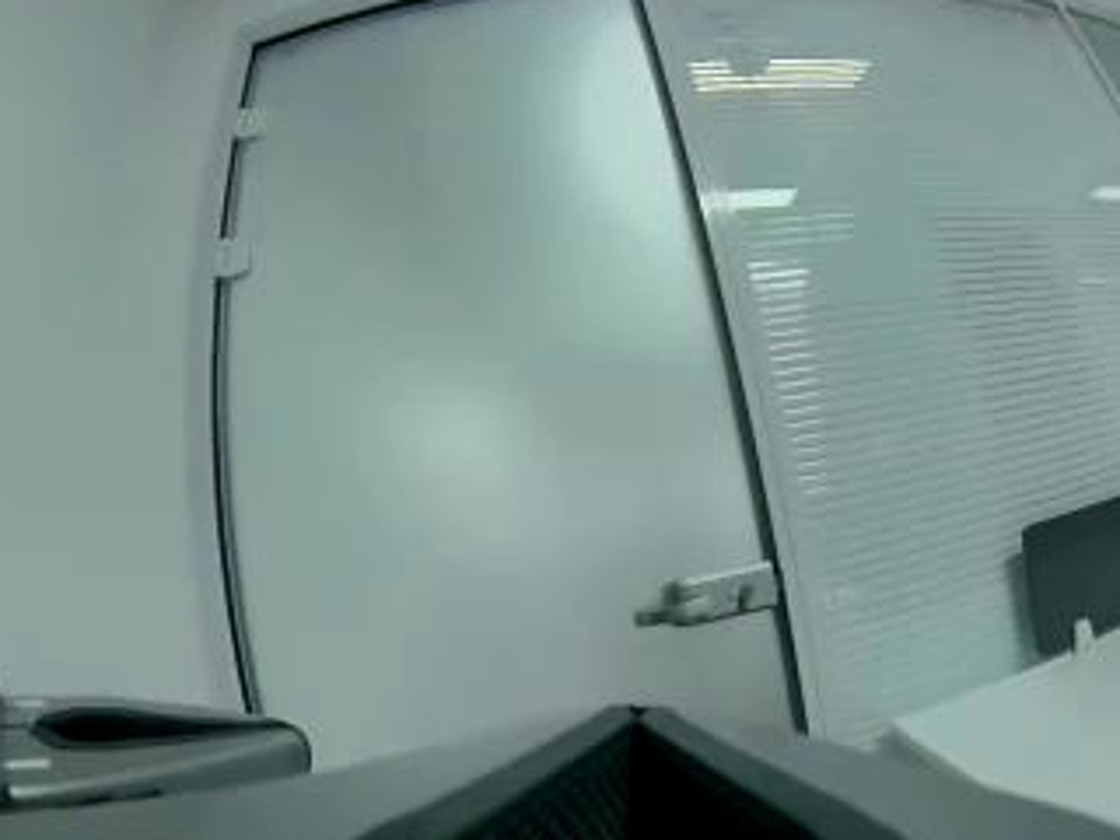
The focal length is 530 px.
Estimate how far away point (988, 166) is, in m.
0.880
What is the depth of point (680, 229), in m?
0.841
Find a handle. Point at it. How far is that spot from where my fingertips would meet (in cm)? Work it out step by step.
Where the fingertips would meet: at (602, 705), depth ≈ 10.7 cm
Handle: at (715, 603), depth ≈ 74.1 cm
Forward = object depth - fingertip depth = 74.1 - 10.7 = 63.4 cm
Right of the fingertips ≈ 12.2 cm
Down from the fingertips ≈ 15.8 cm
Distance = √(forward² + right² + down²) = √(63.4² + 12.2² + 15.8²) = 66.5 cm
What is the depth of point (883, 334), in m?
0.819
